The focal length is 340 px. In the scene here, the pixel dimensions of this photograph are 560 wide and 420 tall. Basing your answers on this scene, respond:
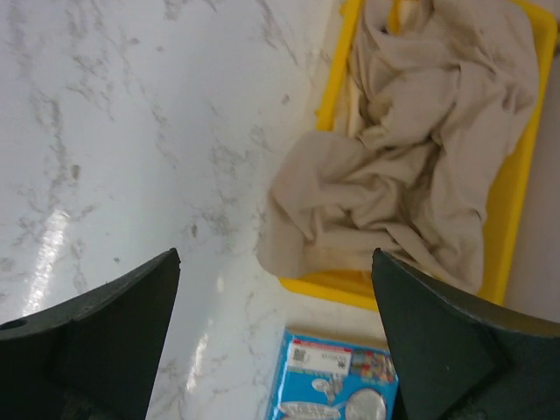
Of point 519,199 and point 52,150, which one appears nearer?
point 52,150

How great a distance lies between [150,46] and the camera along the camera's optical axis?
0.35 m

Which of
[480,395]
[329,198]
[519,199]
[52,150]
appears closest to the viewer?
[480,395]

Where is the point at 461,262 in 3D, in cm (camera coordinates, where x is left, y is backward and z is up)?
(-17.8, -33.0, -5.1)

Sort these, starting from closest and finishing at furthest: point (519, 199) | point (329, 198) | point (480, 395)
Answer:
point (480, 395) → point (329, 198) → point (519, 199)

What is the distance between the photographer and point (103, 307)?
87 mm

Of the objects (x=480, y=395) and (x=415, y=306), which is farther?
(x=415, y=306)

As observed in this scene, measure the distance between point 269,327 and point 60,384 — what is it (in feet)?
1.04

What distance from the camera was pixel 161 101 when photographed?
353 millimetres

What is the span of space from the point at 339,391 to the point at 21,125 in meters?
0.41

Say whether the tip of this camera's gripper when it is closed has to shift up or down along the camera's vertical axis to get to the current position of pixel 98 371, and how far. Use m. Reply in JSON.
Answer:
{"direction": "down", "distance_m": 0.019}

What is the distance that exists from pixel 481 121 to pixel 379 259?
0.758ft

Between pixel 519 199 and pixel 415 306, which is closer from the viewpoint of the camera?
pixel 415 306

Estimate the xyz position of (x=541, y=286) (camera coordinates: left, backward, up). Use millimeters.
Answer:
(-272, -350, -78)

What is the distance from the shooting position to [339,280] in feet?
1.14

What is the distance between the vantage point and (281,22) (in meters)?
0.38

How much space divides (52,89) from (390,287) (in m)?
0.36

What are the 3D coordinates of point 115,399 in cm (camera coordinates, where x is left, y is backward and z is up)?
(4.4, -9.2, -5.1)

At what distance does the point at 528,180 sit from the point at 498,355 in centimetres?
41.9

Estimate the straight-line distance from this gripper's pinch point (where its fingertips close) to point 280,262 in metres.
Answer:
0.16

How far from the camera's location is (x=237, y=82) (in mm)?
371

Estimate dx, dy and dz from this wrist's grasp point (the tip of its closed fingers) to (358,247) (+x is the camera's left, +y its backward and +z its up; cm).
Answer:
(-7.9, -18.1, -1.4)

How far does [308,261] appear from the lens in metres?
0.33

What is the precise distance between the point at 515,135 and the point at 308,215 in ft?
0.83

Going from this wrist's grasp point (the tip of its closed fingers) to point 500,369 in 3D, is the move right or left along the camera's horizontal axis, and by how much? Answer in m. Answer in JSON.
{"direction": "right", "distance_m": 0.044}

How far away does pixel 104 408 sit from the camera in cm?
8.6

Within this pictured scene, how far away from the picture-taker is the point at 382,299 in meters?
0.14
